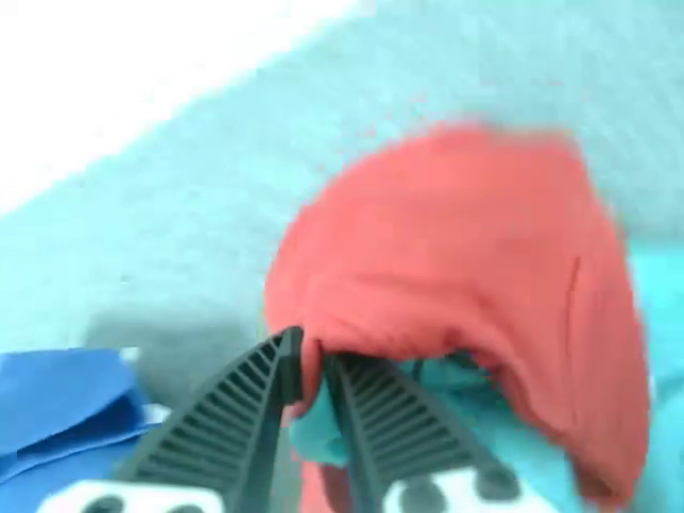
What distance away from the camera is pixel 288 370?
11.6cm

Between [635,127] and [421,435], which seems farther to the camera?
[635,127]

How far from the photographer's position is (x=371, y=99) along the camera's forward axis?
33.4 cm

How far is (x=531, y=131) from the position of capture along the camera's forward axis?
299 millimetres

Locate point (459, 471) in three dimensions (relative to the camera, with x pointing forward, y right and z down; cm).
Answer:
(7.8, 2.1, 3.6)

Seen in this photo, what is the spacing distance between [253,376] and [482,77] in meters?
0.270

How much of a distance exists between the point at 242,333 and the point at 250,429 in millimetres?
224

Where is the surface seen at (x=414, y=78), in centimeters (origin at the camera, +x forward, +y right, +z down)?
(32.4, 5.5, -11.4)

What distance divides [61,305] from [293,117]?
0.217 metres

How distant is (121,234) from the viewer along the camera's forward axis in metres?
0.358

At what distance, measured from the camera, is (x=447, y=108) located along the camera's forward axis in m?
0.319

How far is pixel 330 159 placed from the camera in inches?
12.98

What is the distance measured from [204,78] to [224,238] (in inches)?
4.85

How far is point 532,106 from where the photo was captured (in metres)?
0.302

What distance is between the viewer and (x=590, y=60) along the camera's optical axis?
0.299 metres

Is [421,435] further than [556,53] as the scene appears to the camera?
No

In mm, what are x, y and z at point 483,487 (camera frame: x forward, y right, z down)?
(74, 23, 36)

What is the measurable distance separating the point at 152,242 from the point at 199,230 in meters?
0.037

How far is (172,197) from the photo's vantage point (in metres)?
0.353

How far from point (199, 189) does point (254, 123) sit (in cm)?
6.2
